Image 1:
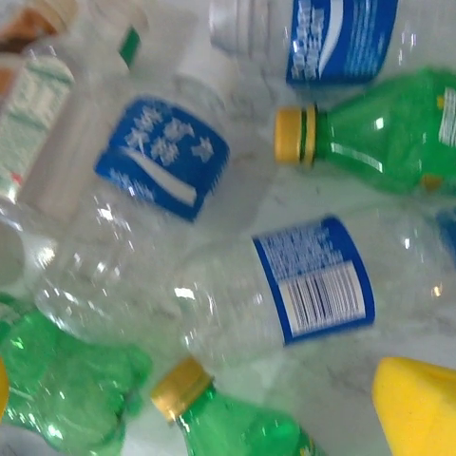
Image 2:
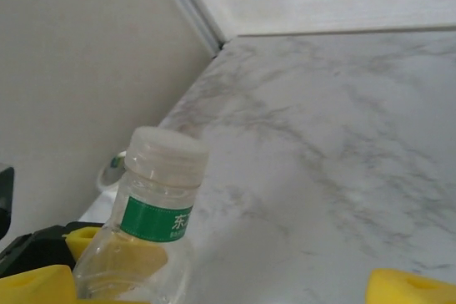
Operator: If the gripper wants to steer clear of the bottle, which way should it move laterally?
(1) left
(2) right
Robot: 2
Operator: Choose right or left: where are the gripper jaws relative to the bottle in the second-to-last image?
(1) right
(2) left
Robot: 2
